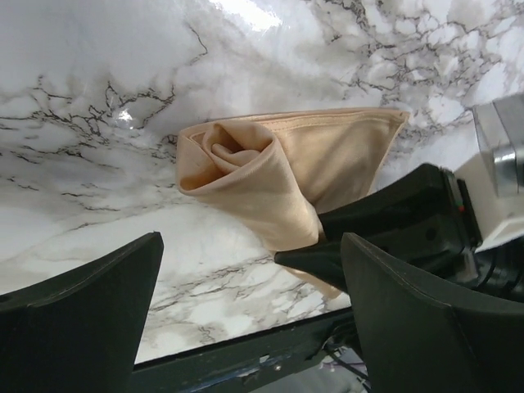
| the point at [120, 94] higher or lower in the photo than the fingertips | higher |
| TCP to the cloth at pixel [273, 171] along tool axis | 26 millimeters |
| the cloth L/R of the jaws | right |
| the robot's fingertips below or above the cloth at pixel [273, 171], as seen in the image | below |
